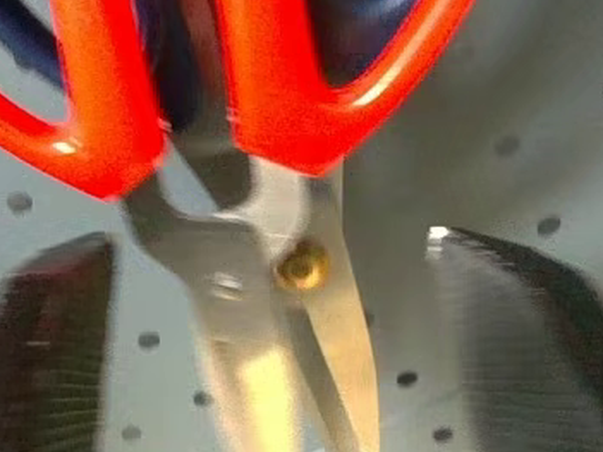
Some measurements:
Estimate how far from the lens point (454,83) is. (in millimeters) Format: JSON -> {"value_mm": 146}
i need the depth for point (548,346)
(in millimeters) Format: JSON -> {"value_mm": 77}
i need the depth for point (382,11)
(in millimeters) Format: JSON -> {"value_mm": 85}
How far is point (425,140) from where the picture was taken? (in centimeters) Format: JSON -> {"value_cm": 15.3}
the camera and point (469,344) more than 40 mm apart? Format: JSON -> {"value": true}
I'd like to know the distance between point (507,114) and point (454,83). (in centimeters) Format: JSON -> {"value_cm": 1.5}
